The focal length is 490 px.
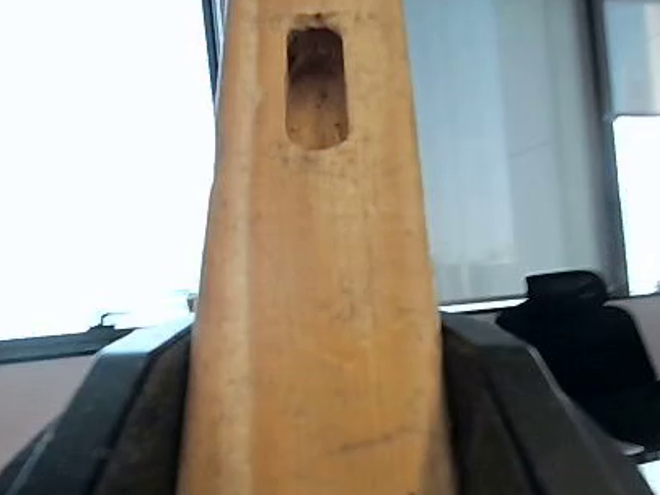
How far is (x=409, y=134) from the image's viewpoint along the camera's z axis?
0.087 m

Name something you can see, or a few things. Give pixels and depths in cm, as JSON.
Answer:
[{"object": "loose leg", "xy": [315, 201], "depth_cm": 7.9}]

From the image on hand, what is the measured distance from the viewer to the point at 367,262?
76 mm

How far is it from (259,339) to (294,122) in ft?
0.128

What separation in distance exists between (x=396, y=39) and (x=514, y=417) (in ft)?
0.225

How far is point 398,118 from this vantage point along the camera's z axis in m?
0.087

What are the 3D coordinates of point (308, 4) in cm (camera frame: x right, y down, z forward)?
(-0.4, -4.3, 9.4)

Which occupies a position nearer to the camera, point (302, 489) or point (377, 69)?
point (302, 489)

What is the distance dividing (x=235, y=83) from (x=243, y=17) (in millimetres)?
14

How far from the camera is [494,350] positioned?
0.227 feet

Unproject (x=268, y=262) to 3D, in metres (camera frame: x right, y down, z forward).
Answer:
(-0.009, 0.002, 0.076)

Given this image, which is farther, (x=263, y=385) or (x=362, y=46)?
(x=362, y=46)

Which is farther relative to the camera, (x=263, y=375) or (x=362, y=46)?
(x=362, y=46)

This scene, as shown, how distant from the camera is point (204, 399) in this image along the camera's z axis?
0.070 meters

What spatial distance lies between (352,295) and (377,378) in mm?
13

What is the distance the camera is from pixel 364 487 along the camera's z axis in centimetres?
6.4

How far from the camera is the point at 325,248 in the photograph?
0.252ft

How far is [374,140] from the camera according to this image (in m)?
0.084
